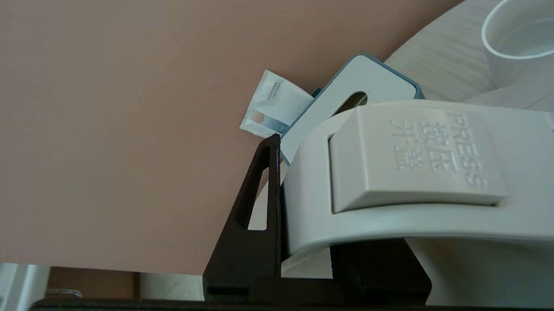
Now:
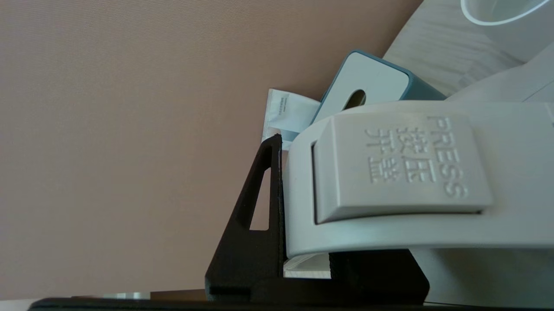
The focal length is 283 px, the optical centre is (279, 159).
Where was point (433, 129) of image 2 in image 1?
moved
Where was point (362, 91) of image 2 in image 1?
[362, 93]
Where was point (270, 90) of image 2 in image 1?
[265, 72]
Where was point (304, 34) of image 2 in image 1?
[314, 24]
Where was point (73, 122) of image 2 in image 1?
[31, 42]
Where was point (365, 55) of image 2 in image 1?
[373, 60]
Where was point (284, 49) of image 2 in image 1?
[291, 33]
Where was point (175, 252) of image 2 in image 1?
[114, 226]
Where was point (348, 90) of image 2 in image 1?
[348, 89]
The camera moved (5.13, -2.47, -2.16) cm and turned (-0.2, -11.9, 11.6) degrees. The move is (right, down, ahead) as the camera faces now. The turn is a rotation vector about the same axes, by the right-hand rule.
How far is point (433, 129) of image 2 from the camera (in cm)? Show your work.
Match in image 1: it moved, so can't triangulate
Estimated depth ≈ 6.5 cm
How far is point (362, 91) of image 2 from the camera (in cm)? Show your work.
Match in image 1: (362, 93)
Lens distortion: small
With the camera's turn undone = (362, 93) rotated by (0.2, 11.9, -11.6) degrees = (414, 64)
Shift in x = 414 - 362 = 52 px
Pixels from centre = 414 - 279 = 135 px
Depth = (focal length × move right - pixels from centre × move ahead) / shift = (283 × 5.13 - 135 × (-2.16)) / 52 = (1451.79 - (-291.6)) / 52 = 1743.39 / 52 = 33.5 cm
